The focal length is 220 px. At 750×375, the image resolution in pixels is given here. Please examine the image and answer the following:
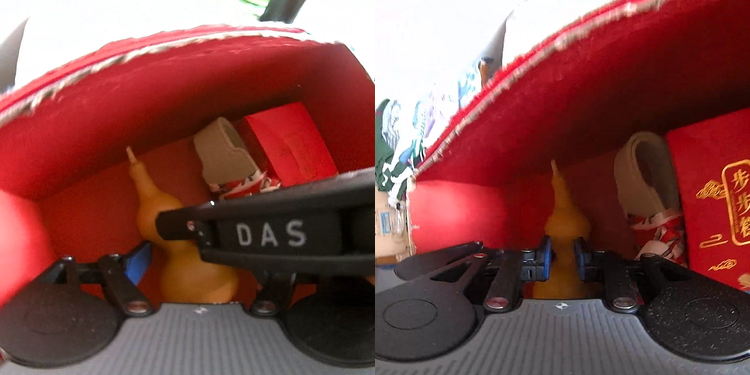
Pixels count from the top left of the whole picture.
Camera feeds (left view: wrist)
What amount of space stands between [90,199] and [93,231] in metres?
0.03

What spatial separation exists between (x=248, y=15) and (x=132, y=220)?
39.6 centimetres

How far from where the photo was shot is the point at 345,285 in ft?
0.20

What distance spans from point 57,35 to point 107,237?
12.07 inches

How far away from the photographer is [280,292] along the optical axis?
6.7cm

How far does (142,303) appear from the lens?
0.208 feet

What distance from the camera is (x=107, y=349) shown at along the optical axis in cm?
4.1

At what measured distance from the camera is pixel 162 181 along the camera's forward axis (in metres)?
0.19

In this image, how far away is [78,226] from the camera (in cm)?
17.5

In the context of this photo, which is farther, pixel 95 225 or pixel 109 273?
pixel 95 225

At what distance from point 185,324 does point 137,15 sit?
37.5 centimetres

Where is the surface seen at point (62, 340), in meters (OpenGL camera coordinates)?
(-0.035, -0.040, -0.039)

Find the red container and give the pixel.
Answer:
[138, 115]

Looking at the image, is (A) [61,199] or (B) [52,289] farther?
(A) [61,199]

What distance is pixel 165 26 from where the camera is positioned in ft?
0.83

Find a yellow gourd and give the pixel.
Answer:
(188, 259)

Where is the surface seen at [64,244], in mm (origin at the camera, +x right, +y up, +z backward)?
(-114, -52, -170)

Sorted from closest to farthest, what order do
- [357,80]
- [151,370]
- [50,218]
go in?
[151,370] < [357,80] < [50,218]

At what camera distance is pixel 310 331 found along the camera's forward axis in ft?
0.14
